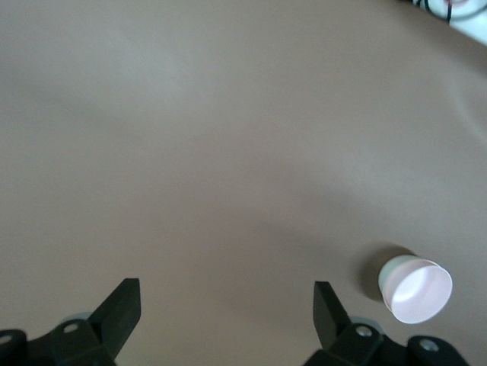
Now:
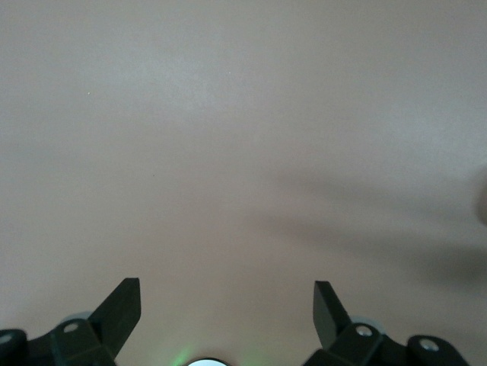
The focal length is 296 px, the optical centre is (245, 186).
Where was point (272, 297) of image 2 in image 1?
hidden
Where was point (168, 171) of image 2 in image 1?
[33, 166]
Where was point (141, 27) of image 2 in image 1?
out of view
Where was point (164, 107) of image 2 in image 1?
[39, 92]
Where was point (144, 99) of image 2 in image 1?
[15, 76]
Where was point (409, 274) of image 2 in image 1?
[281, 330]
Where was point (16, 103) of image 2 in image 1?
out of view
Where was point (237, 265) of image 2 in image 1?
[97, 287]
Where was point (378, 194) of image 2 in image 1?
[264, 242]
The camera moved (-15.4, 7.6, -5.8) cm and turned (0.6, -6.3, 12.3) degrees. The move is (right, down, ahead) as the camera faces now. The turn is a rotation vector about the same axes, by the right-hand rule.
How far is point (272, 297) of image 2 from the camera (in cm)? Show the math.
In image 1: hidden, so can't triangulate
Estimated depth ≈ 65.0 cm
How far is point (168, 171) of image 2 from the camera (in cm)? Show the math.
In image 1: (33, 166)
Lens distortion: small
With the camera's turn undone = (33, 166) rotated by (-0.6, 6.3, -12.3) degrees = (79, 210)
Shift in x = 79 − 168 = -89 px
Pixels from centre = 79 − 245 = -166 px
Depth = (focal length × move right − pixels from centre × move ahead) ÷ shift = (296 × (-15.4) − (-166) × (-5.8)) ÷ (-89) = (-4558.4 − 962.8) ÷ (-89) = -5521.2 ÷ (-89) = 62.0 cm
